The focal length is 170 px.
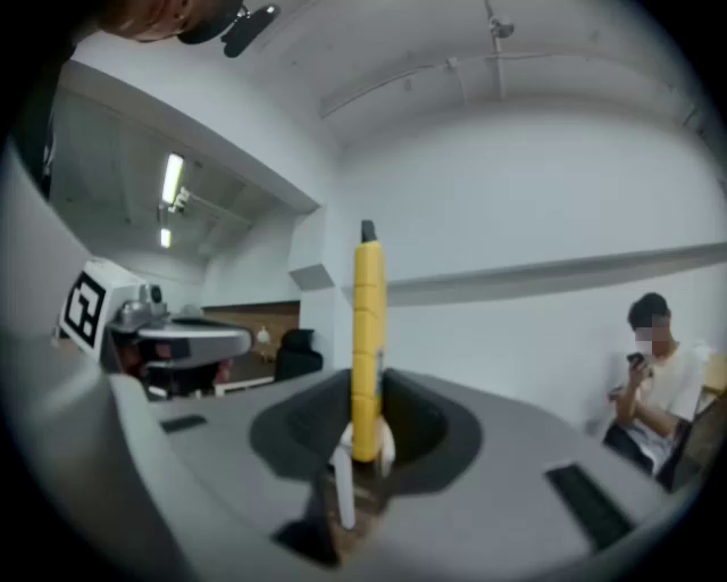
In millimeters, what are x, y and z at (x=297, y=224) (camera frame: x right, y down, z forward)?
(-606, -544, 1371)

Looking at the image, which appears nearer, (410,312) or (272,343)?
(410,312)

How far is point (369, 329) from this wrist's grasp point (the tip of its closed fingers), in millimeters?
30

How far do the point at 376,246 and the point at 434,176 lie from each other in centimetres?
121.4

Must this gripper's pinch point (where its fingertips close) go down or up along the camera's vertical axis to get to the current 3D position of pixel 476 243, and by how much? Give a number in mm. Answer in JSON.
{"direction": "up", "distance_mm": 281}

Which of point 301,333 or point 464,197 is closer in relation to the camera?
point 464,197

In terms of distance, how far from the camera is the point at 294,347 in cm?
112.7

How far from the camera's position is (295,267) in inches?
48.88

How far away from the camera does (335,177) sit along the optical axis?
4.775 ft

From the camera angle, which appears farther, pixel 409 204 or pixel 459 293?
pixel 409 204

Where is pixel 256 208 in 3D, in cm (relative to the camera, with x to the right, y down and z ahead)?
(-194.5, -138.1, 253.5)

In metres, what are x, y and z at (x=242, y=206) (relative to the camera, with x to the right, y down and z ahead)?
(-2.186, -1.422, 2.444)

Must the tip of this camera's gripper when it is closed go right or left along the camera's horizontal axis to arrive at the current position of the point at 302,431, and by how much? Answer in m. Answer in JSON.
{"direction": "left", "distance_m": 0.021}

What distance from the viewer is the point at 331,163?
1.421 m

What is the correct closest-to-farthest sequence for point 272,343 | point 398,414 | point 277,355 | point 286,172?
1. point 398,414
2. point 286,172
3. point 277,355
4. point 272,343

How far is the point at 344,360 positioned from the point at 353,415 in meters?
1.166

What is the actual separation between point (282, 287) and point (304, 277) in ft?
1.921

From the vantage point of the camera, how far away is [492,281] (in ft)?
2.762

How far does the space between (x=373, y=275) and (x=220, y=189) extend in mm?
3772

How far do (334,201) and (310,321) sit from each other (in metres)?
1.013

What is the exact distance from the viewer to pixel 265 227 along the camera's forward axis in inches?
88.46

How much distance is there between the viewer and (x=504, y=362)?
0.734 m

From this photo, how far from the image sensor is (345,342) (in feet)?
3.939

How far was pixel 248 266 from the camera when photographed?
7.538ft

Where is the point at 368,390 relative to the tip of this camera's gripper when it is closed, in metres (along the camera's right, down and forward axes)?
(0.008, 0.010, -0.012)

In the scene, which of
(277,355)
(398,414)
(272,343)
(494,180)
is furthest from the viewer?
(272,343)

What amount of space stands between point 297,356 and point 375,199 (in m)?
1.283
